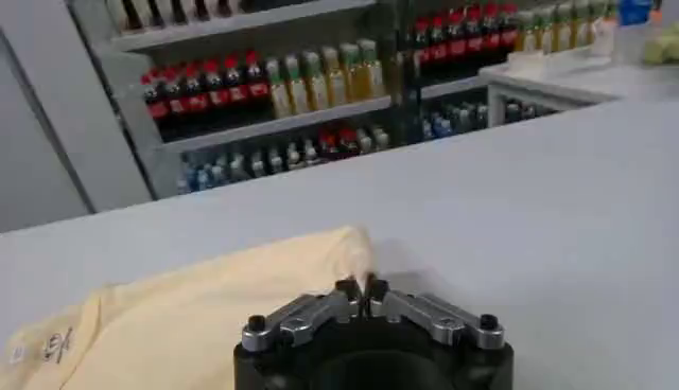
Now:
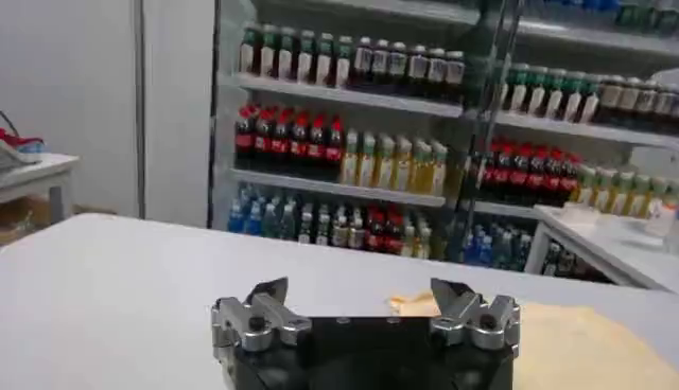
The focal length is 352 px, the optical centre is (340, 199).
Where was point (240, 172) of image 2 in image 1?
[170, 145]
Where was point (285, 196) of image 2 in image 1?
[230, 154]
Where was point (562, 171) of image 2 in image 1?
[499, 25]
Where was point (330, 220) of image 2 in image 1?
[283, 162]
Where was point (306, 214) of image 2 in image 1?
[256, 164]
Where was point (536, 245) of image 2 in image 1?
[493, 108]
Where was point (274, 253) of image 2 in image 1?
[199, 207]
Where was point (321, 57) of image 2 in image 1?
out of view
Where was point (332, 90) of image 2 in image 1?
[230, 19]
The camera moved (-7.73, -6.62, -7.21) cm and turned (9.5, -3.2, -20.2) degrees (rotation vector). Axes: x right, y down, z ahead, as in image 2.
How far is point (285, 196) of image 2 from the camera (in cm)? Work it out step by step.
Same point in image 1: (230, 154)
Lens distortion: small
Without the rotation = (230, 154) rotated by (-9.5, 3.2, 20.2) degrees = (264, 181)
Disparity in x = 264 - 285 = -21 px
Pixels from centre = 264 - 340 = -76 px
Depth = (focal length * move right - pixels from centre * move ahead) / disparity = (352 * (-7.73) - (-76) * (-7.21)) / (-21) = (-2720.96 - 547.96) / (-21) = -3268.92 / (-21) = 155.7 cm
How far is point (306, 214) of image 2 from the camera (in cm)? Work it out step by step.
Same point in image 1: (256, 164)
Lens distortion: small
Without the rotation = (256, 164) rotated by (-9.5, 3.2, 20.2) degrees = (284, 198)
Disparity in x = 284 - 306 = -22 px
Pixels from centre = 284 - 340 = -56 px
Depth = (focal length * move right - pixels from centre * move ahead) / disparity = (352 * (-7.73) - (-56) * (-7.21)) / (-22) = (-2720.96 - 403.76) / (-22) = -3124.72 / (-22) = 142.0 cm
